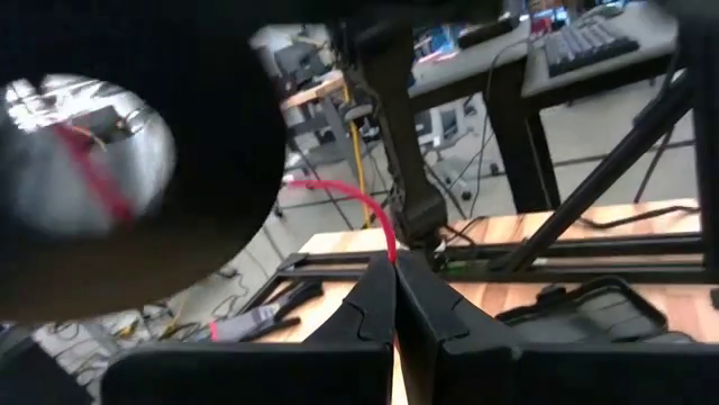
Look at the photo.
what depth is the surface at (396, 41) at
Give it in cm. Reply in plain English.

The surface at (396, 41) is at a depth of 41.0 centimetres.

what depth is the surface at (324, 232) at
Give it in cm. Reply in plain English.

The surface at (324, 232) is at a depth of 308.8 centimetres.

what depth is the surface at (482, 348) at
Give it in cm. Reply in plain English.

The surface at (482, 348) is at a depth of 5.3 centimetres.

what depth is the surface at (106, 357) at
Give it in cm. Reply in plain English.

The surface at (106, 357) is at a depth of 249.7 centimetres.

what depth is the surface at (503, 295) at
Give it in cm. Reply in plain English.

The surface at (503, 295) is at a depth of 51.3 centimetres.

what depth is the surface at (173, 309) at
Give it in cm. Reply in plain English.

The surface at (173, 309) is at a depth of 280.7 centimetres.

